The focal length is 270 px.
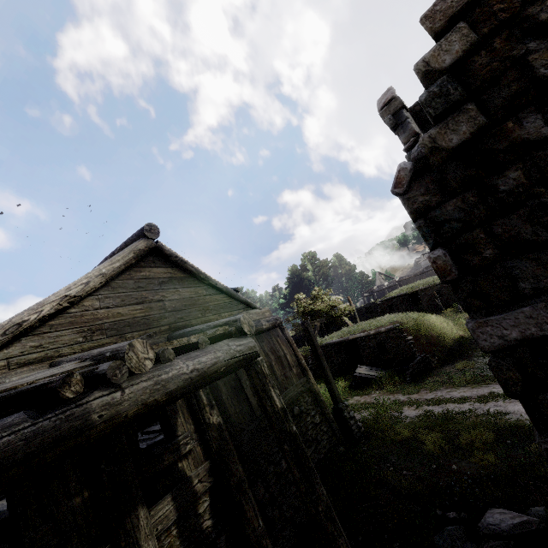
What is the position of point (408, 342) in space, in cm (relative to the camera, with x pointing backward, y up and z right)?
(-1770, -440, 871)

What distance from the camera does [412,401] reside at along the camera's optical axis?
12.1 meters

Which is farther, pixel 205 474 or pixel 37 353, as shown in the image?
pixel 205 474

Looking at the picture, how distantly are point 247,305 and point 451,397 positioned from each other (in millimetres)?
9399

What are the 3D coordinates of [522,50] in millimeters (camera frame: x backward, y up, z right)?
(-2645, 2161, 2401)

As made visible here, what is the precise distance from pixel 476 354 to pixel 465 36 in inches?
725

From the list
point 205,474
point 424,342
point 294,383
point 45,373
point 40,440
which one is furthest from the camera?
point 424,342

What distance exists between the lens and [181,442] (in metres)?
5.50

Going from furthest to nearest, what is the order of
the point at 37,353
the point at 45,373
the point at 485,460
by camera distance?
the point at 485,460
the point at 37,353
the point at 45,373

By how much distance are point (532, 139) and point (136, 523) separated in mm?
6981

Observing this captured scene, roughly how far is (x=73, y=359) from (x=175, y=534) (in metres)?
3.55

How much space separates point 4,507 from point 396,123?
1398cm

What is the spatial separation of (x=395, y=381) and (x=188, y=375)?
15420 millimetres

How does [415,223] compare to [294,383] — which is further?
[294,383]

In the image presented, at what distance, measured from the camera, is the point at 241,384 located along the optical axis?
7.54m

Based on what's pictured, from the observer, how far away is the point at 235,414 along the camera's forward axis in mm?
6949

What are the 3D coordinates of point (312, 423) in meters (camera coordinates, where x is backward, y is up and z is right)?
(-9.12, -4.98, 1.27)

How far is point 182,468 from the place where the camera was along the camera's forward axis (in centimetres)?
539

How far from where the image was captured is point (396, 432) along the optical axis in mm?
9820

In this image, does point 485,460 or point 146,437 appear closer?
point 485,460

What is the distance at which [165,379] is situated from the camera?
3.64 m

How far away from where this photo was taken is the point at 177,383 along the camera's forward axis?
3.75m

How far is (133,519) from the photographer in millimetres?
4145
